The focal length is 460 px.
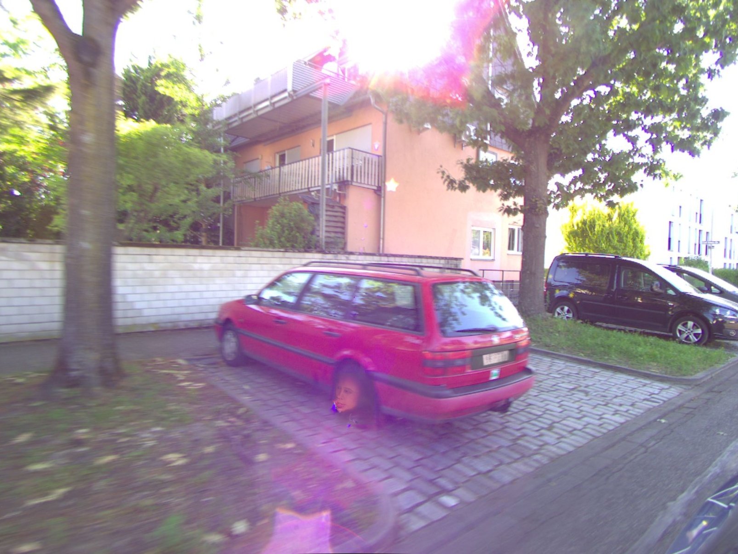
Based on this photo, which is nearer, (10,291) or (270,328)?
(270,328)

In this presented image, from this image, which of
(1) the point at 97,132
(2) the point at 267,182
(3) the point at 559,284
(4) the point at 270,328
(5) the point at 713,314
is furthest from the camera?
(2) the point at 267,182

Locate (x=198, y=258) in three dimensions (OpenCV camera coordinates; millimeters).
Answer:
(-3072, -323, 8148)

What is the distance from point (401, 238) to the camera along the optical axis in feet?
52.1

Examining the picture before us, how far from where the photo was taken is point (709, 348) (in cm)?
846

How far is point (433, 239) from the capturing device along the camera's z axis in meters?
17.0

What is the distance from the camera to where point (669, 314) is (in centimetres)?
1023

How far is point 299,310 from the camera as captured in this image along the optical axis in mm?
4956

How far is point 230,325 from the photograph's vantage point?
20.4 ft

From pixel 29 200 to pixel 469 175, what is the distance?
14.5 metres

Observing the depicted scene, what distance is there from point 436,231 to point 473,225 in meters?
2.58

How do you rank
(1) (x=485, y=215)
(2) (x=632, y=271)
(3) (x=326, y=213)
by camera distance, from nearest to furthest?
(2) (x=632, y=271), (3) (x=326, y=213), (1) (x=485, y=215)

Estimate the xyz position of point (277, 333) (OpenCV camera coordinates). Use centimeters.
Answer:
(-105, 62, 522)

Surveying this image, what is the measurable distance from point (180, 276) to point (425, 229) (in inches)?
410

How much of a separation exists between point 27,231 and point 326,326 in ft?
54.5

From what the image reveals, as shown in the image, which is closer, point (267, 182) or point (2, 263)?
point (2, 263)

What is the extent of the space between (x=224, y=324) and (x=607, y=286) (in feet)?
29.8

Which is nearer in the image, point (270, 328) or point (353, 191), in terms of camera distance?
point (270, 328)

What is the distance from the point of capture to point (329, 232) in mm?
14154

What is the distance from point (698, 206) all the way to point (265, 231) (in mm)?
44971

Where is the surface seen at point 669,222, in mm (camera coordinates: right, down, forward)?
(23641, -4169, 36871)

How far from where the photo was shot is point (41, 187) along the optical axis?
15594 millimetres

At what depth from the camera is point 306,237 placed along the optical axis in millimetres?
13361
